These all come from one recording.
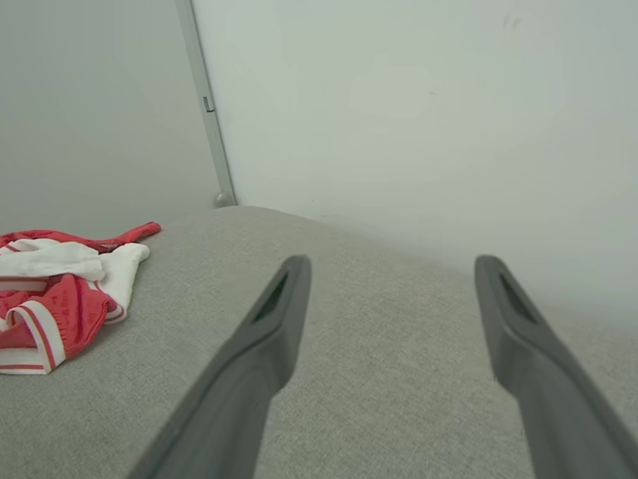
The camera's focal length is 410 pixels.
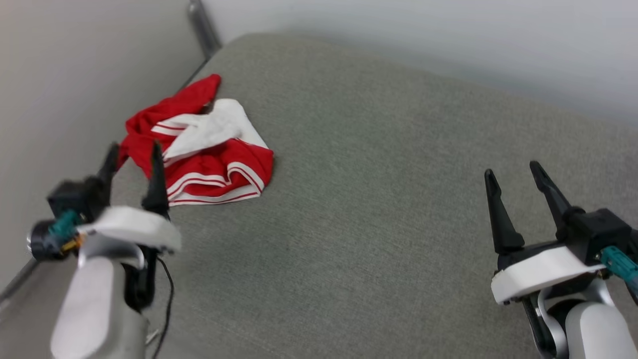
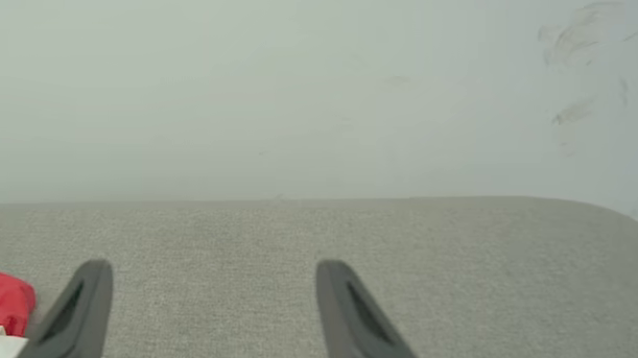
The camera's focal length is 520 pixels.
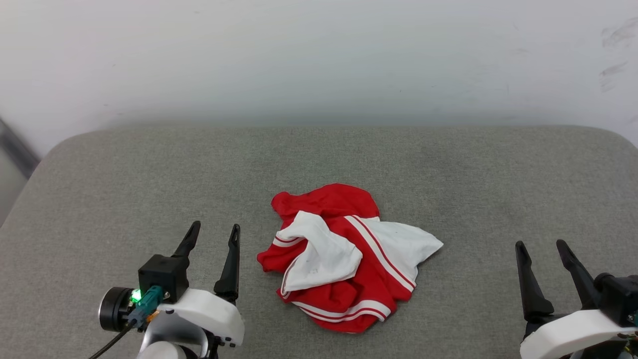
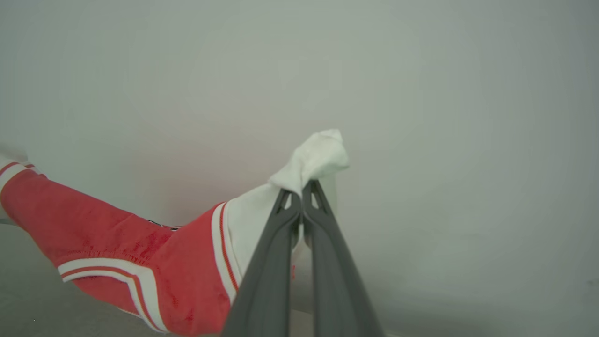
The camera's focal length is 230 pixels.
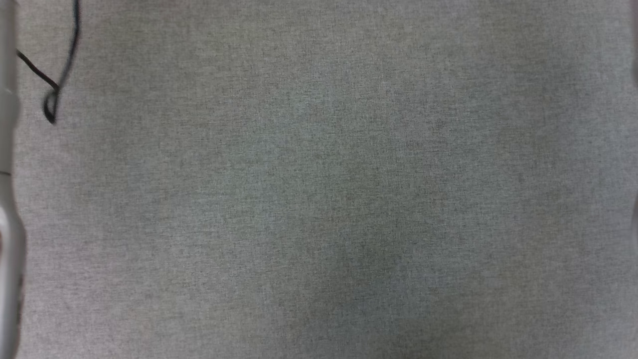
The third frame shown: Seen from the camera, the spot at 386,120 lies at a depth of 0.673 meters.
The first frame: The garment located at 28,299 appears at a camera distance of 0.378 meters.
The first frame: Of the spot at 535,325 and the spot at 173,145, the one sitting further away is the spot at 173,145.
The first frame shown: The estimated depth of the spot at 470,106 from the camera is 0.524 meters.
